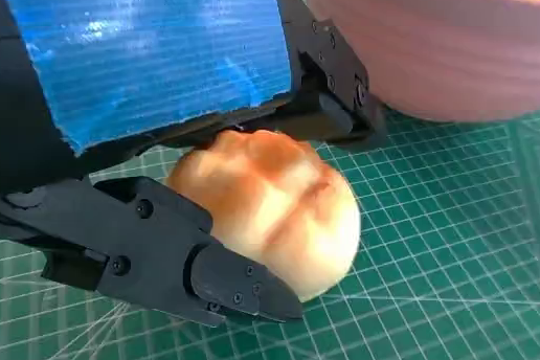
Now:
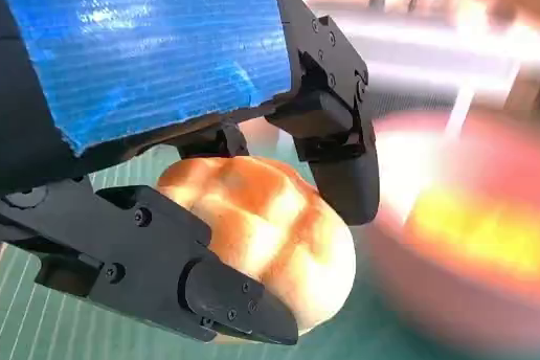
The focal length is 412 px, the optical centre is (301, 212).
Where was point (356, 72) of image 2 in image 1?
on the gripper
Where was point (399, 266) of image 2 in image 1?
[369, 1]
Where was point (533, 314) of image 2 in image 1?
[534, 30]
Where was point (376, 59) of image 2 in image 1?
out of view
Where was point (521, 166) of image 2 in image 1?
out of view
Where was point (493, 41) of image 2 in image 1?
out of view
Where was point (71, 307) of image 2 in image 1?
out of view
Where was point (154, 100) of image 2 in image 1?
on the gripper
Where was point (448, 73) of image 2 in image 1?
out of view
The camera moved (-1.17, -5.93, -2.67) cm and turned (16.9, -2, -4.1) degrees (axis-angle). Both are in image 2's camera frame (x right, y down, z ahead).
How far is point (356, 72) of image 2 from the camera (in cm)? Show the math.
Match in image 1: it moves with the camera, so can't triangulate
Depth by eye ≈ 12.5 cm
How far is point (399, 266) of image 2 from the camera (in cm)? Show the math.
Match in image 1: (369, 1)
Lens distortion: small
Corrected for the turn = (369, 1) rotated by (-16.9, 2, 4.1) degrees = (386, 142)
Shift in y = 142 − 266 = -124 px
Pixels from centre = 142 − 212 = -70 px
Depth = (focal length × move down − pixels from centre × move ahead) / shift = (412 × (-5.93) − (-70) × (-2.67)) / (-124) = (-2443.16 − 186.9) / (-124) = -2630.06 / (-124) = 21.2 cm
